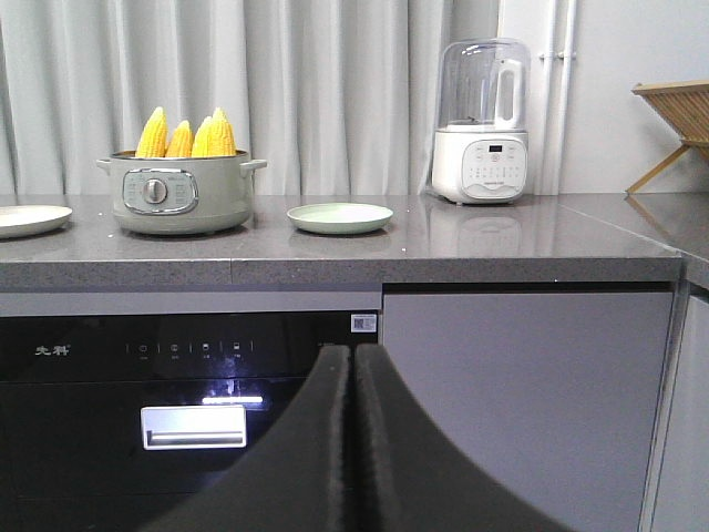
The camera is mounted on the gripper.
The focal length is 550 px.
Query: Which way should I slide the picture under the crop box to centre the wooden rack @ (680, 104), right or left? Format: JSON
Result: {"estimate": "left"}
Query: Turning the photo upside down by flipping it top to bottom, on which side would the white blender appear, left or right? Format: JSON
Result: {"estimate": "right"}
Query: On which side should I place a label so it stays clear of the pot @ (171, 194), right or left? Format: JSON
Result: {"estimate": "right"}
